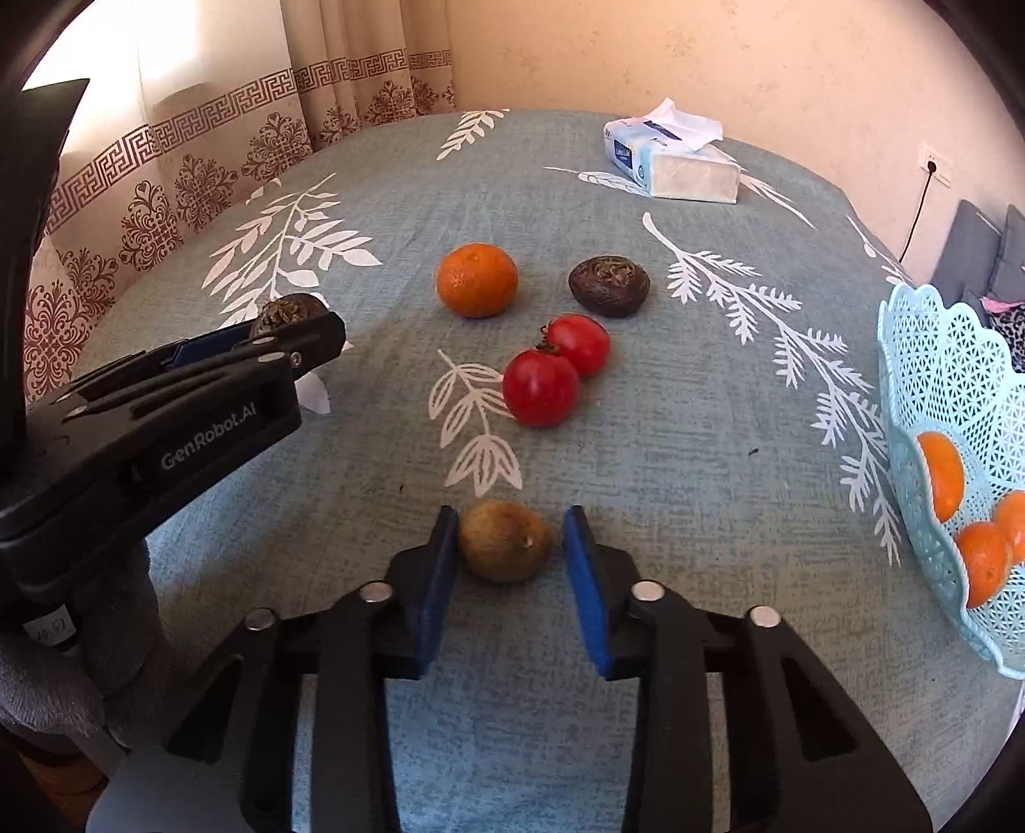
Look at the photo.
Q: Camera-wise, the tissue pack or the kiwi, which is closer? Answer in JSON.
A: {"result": "kiwi"}
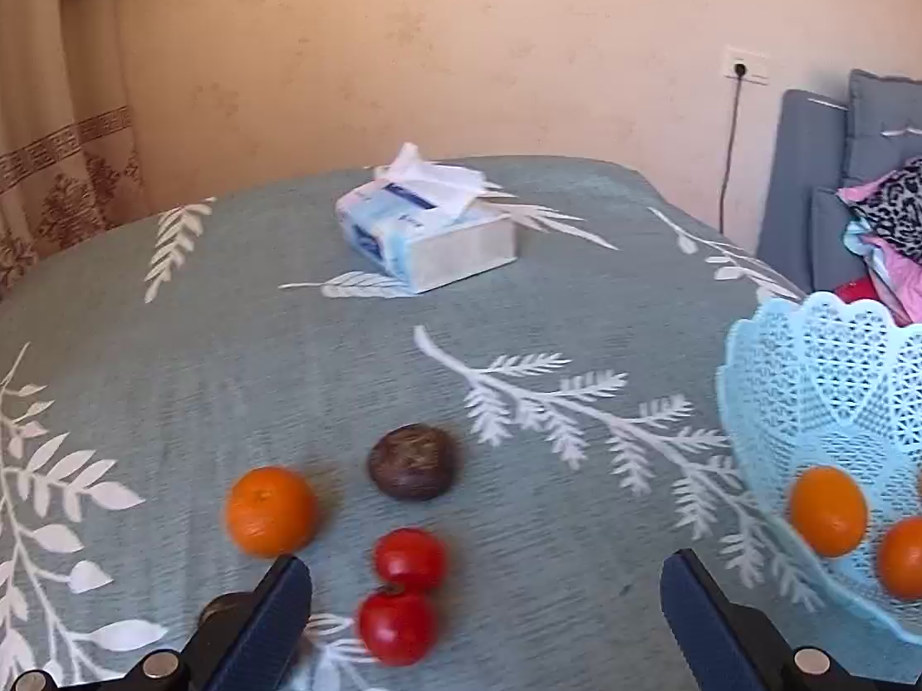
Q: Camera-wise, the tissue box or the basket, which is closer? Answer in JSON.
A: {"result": "basket"}
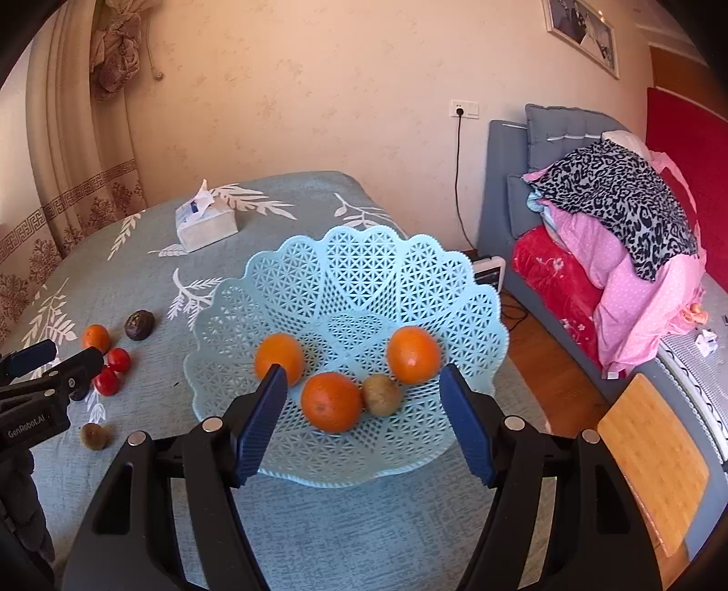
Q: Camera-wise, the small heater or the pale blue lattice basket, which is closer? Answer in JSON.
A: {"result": "pale blue lattice basket"}
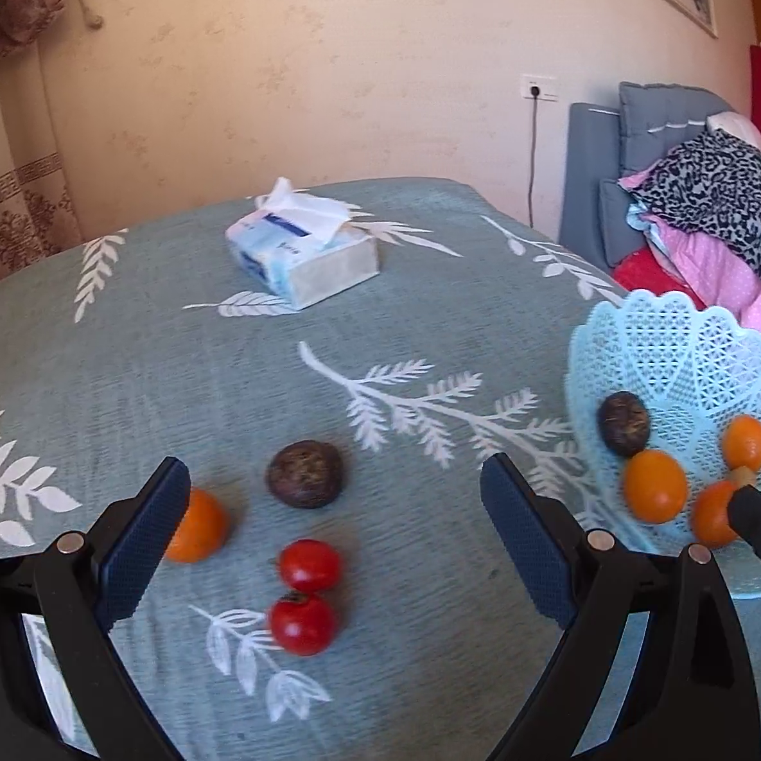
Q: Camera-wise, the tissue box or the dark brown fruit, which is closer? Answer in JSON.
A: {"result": "dark brown fruit"}
